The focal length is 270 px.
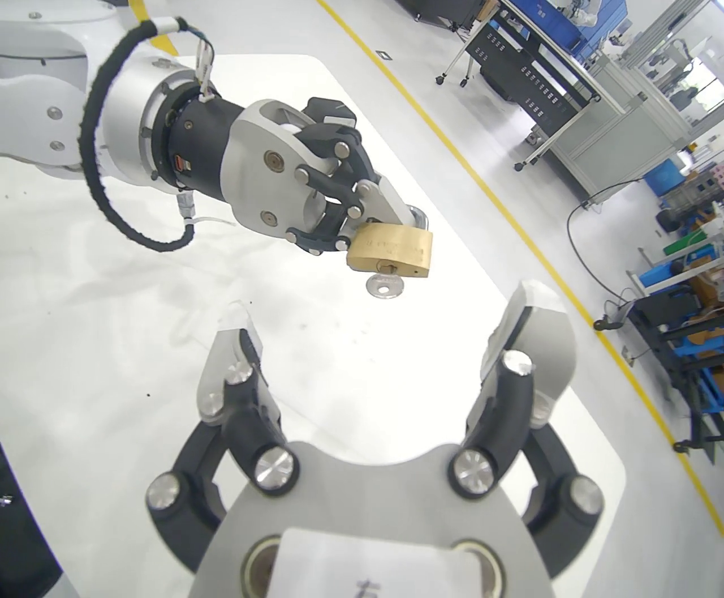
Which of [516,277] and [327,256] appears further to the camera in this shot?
[516,277]

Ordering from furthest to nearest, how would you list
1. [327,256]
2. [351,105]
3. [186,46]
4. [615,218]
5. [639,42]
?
1. [615,218]
2. [639,42]
3. [186,46]
4. [351,105]
5. [327,256]

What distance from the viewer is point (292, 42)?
74.81 inches

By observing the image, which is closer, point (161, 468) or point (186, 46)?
point (161, 468)

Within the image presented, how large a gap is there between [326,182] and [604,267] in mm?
2935

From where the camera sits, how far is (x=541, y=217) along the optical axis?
7.143 feet

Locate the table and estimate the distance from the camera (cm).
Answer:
(112,369), 23.1 cm

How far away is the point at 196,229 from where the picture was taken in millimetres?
313

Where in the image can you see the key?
(384, 285)

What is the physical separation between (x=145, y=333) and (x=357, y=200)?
9.95 inches

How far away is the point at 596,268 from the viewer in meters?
2.185

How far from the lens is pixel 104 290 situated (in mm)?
252

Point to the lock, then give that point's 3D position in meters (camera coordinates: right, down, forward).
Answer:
(390, 249), at (0.014, -0.022, 0.166)

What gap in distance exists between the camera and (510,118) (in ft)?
9.435

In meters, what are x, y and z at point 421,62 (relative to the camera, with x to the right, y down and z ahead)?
(0.513, -2.234, 2.608)

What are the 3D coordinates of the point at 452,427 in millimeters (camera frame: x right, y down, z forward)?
(105, 178, 336)

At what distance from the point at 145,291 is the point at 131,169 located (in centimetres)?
14.6

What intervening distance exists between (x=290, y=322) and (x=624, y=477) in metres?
0.596

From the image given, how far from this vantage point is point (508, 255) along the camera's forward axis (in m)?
1.765

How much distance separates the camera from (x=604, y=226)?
2643mm
